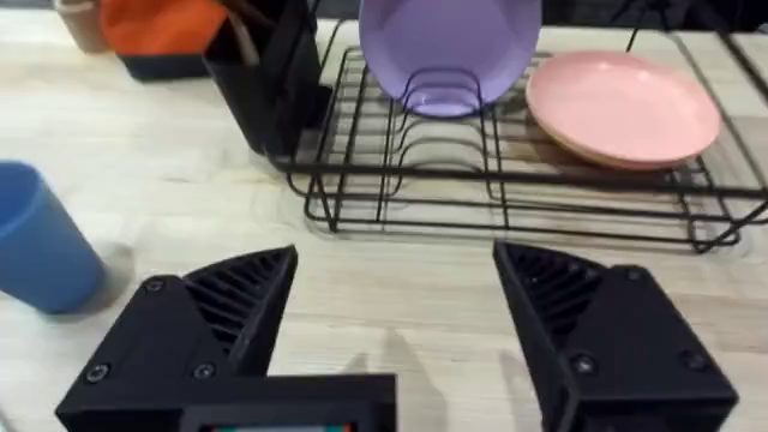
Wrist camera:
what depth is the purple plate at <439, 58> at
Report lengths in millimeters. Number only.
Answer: 462
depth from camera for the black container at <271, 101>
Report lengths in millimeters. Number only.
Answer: 352
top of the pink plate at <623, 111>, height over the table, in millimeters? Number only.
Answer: 55
